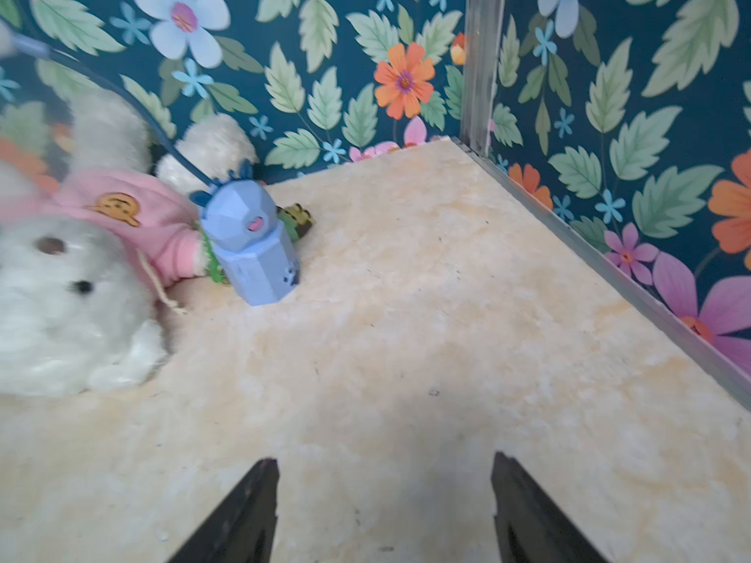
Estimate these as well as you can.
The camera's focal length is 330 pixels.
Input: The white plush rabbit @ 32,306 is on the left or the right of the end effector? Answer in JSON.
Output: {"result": "left"}
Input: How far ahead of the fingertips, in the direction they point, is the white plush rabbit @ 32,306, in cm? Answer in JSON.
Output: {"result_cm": 12.1}
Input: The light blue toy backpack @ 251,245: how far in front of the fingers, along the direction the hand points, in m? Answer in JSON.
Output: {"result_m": 0.197}
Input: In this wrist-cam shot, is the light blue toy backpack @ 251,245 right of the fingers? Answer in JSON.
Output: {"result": false}
